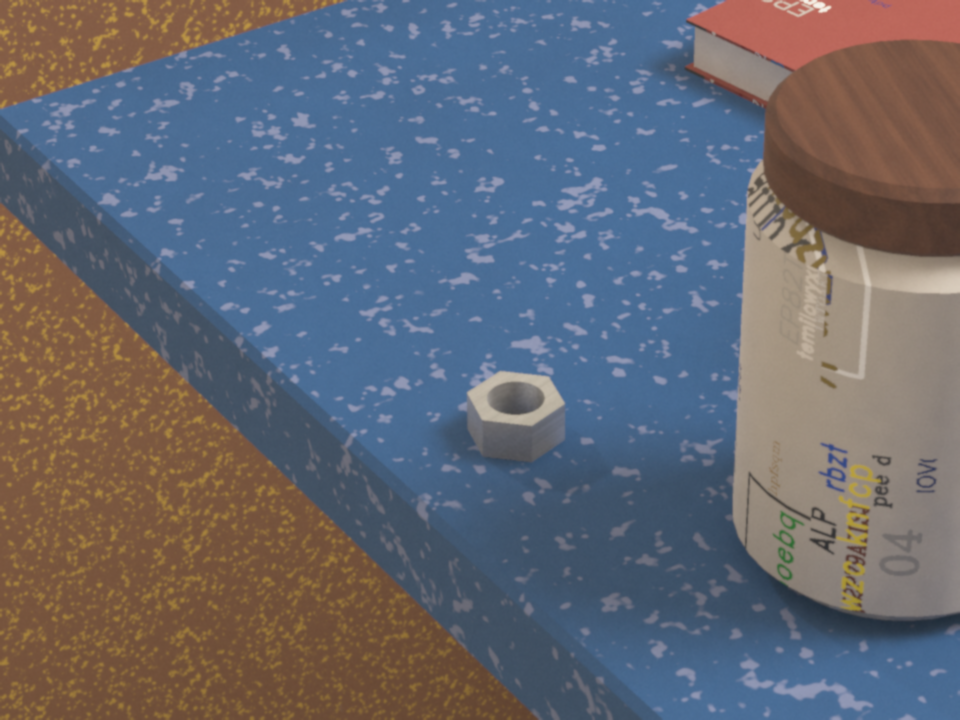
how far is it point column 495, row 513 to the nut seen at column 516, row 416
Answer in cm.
2.4 cm
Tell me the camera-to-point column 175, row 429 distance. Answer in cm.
125.6 cm
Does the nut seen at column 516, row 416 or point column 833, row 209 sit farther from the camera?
the nut seen at column 516, row 416
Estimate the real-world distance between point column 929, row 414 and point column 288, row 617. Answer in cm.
82.7 cm
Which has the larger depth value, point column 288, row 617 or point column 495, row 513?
point column 288, row 617
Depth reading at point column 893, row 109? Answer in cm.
55.2 cm
